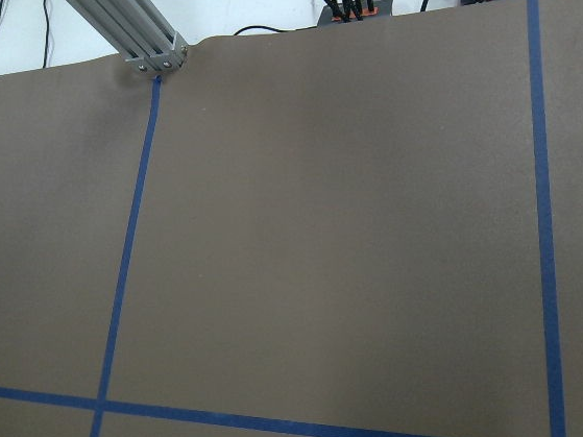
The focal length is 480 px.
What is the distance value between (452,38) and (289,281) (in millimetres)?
279

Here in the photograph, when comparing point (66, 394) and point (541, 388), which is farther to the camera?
point (66, 394)

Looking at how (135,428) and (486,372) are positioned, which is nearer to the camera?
(486,372)

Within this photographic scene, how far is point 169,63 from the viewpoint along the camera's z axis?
551mm

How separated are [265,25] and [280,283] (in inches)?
16.13

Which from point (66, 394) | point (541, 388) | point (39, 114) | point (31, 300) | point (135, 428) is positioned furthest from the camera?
point (39, 114)

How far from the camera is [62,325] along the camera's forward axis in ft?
1.65

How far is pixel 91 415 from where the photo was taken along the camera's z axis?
0.46m

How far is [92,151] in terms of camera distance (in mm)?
566

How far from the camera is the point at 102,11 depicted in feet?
1.59

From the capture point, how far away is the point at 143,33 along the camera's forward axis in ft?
1.68

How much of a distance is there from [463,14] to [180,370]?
0.43m

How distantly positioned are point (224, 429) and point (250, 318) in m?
0.10

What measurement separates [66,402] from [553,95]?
0.53 meters

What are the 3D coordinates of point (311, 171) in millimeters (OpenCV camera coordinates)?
(19, -45, 464)

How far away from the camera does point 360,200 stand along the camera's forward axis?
1.439 ft

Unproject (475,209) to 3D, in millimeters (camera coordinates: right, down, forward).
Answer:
(155, -8, 402)

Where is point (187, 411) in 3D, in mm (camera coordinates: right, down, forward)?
(-93, 172, 430)

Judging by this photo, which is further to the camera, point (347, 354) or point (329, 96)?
point (329, 96)

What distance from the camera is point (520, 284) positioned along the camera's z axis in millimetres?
373

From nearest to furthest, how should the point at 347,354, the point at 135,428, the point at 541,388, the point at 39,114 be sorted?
the point at 541,388 → the point at 347,354 → the point at 135,428 → the point at 39,114

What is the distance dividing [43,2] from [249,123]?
60.7 centimetres

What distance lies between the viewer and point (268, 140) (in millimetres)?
491
